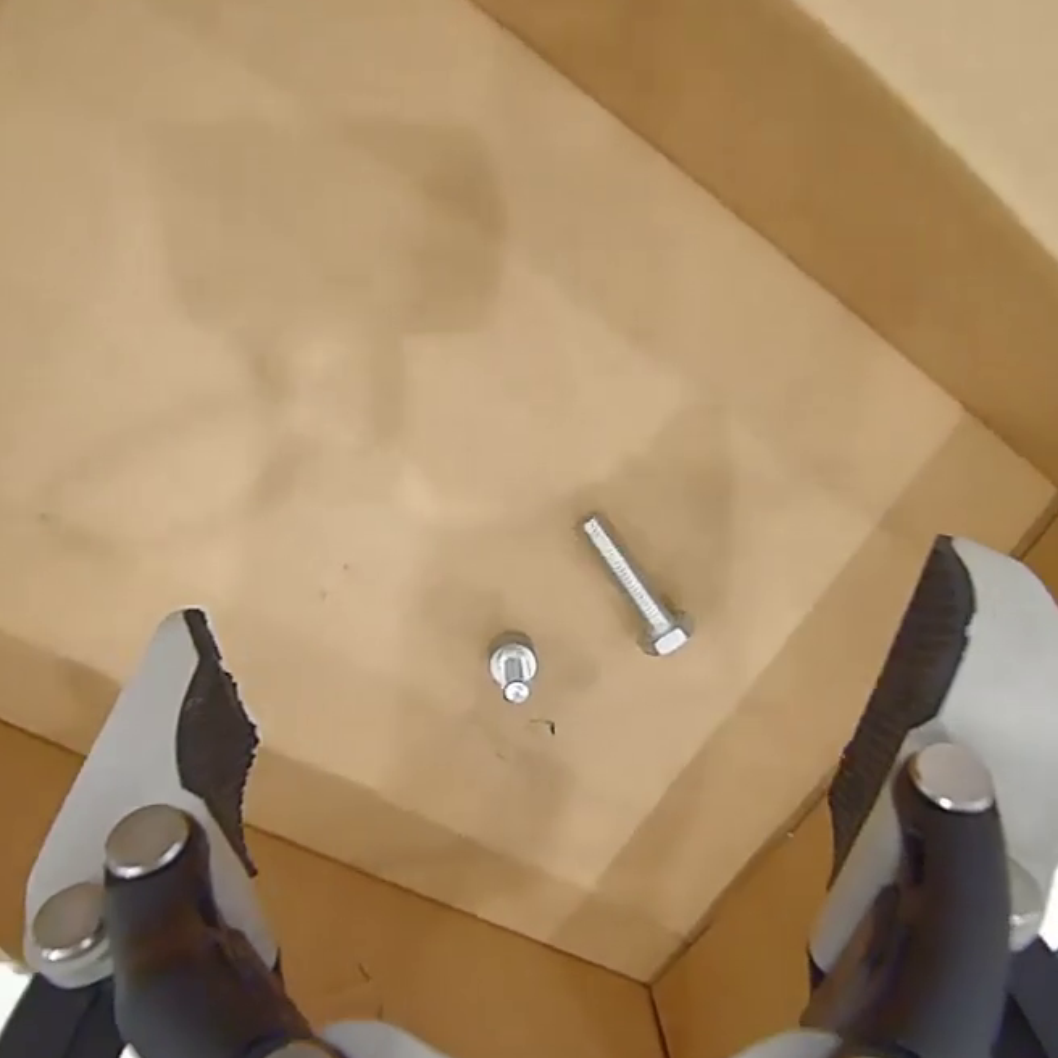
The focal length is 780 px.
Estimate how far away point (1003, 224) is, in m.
0.12
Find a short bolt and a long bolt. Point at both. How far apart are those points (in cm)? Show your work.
Short bolt: at (515, 666), depth ≈ 20.0 cm
Long bolt: at (639, 592), depth ≈ 19.7 cm
Gap across the image ≈ 3.7 cm
Depth gap = 20.0 − 19.7 = 0.3 cm
Distance = √(gap across the image² + depth gap²) = √(3.7² + 0.3²) = 3.7 cm
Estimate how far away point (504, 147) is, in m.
0.16
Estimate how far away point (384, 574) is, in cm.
19.6
